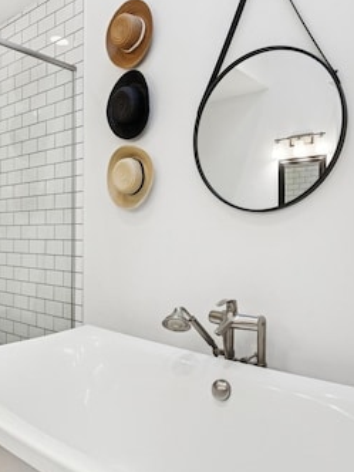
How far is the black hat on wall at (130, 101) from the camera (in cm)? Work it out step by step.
Endpoints: (128, 70), (128, 141)
Actual size ≈ 34.1 cm
Apparent size = 141 − 70 = 71 px
Focal length ≈ 420 px
Distance from the camera = focal length × actual size / apparent size = 420 × 34.1 / 71 = 201.7 cm
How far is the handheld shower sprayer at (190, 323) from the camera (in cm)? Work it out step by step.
Endpoints: (162, 320), (223, 353)
Actual size ≈ 25.6 cm
Apparent size = √((223 − 162)² + (353 − 320)²) = 69 px
Distance from the camera = focal length × actual size / apparent size = 420 × 25.6 / 69 = 155.8 cm
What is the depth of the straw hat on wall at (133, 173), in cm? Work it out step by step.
Endpoints: (129, 144), (129, 210)
Actual size ≈ 32.5 cm
Apparent size = 210 − 144 = 66 px
Distance from the camera = focal length × actual size / apparent size = 420 × 32.5 / 66 = 206.8 cm
